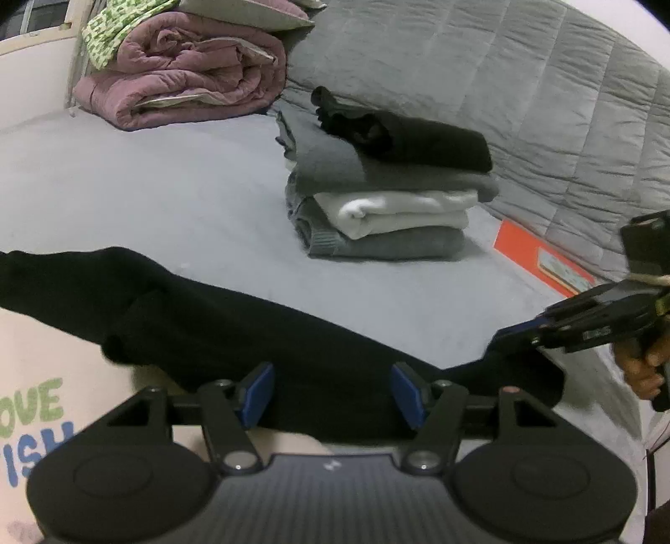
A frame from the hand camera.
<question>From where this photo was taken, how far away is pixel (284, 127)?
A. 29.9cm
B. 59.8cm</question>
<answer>A</answer>
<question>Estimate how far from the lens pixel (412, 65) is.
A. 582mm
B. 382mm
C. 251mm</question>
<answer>A</answer>
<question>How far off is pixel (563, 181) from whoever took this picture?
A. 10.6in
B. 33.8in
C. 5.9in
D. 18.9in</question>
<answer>D</answer>
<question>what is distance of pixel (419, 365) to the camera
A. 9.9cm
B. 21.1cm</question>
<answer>B</answer>
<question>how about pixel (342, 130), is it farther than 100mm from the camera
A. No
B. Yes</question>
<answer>B</answer>
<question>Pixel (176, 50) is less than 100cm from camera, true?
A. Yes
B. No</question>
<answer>A</answer>
